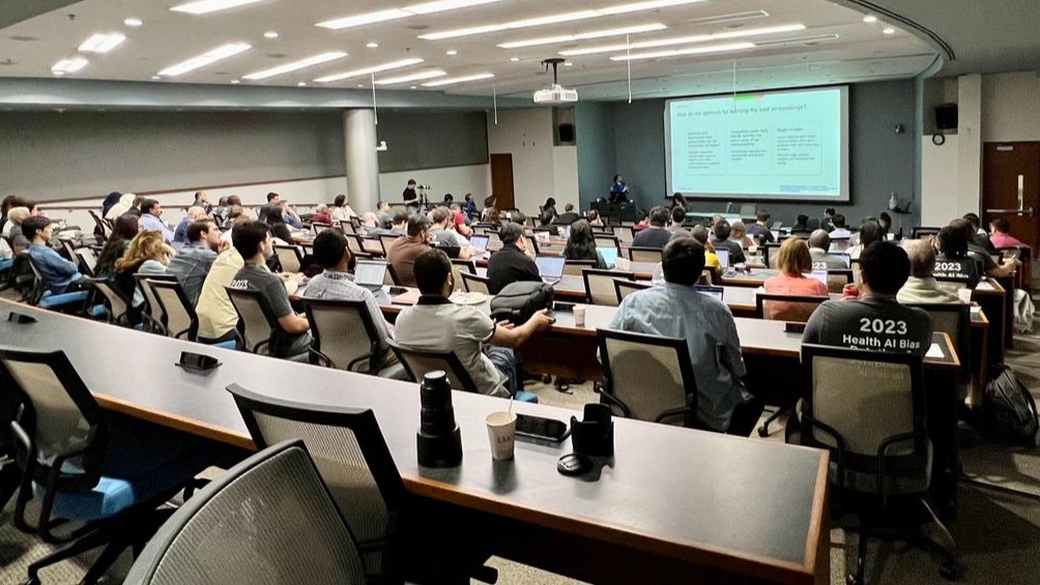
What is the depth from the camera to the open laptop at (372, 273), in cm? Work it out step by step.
Edge pixels: (353, 275), (386, 275)
Physical span across the view ≈ 22.5 cm
Apparent span = 386 − 353 = 33 px
Focal length ≈ 780 px
Depth = focal length × physical span ÷ apparent span = 780 × 22.5 ÷ 33 = 531.8 cm
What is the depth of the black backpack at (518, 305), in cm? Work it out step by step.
Edge pixels: (489, 303), (553, 303)
Physical span across the view ≈ 33.2 cm
Apparent span = 553 − 489 = 64 px
Depth = focal length × physical span ÷ apparent span = 780 × 33.2 ÷ 64 = 404.6 cm
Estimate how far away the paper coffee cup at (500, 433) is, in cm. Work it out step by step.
Edge pixels: (501, 411), (501, 461)
Physical span across the view ≈ 13.0 cm
Apparent span = 461 − 411 = 50 px
Depth = focal length × physical span ÷ apparent span = 780 × 13.0 ÷ 50 = 202.8 cm
